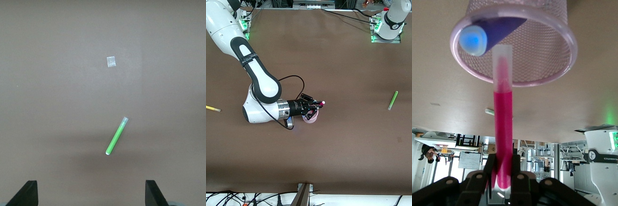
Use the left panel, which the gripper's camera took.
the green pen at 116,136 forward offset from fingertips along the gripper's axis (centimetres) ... 40
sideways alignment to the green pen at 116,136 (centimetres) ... 5 to the right
